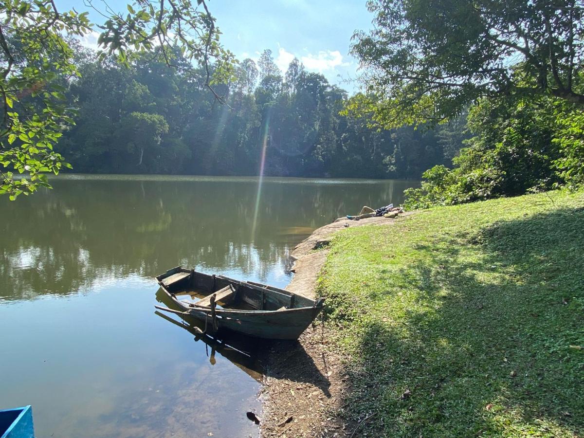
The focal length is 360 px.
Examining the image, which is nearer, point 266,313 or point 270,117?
point 266,313

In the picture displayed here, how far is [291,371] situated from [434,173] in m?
14.3

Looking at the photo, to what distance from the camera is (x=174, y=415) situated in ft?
15.9

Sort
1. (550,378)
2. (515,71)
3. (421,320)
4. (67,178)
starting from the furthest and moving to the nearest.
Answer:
1. (67,178)
2. (515,71)
3. (421,320)
4. (550,378)

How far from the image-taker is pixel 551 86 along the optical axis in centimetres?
865

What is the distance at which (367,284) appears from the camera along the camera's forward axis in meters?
6.83

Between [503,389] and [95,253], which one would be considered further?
[95,253]

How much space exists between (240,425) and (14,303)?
707 cm

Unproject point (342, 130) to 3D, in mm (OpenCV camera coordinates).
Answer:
(10625, -18555, 74750)

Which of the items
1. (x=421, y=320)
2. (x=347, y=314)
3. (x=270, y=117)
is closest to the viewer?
(x=421, y=320)

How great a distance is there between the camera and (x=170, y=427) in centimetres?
462

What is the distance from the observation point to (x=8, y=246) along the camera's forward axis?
1309 centimetres

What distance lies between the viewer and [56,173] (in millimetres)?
3123

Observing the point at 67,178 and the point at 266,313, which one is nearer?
the point at 266,313

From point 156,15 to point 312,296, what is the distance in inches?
220

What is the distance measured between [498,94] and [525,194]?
489cm

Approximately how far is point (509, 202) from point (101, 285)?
38.5ft

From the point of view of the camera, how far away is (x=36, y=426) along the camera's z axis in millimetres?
4711

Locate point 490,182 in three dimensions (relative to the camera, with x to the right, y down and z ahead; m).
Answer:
(7.23, -1.32, 13.04)

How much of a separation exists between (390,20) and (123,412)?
1027 cm

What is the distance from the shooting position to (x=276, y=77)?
75562 mm

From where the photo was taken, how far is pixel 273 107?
69.6 m

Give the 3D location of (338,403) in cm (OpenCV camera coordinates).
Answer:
(56, 221, 429)
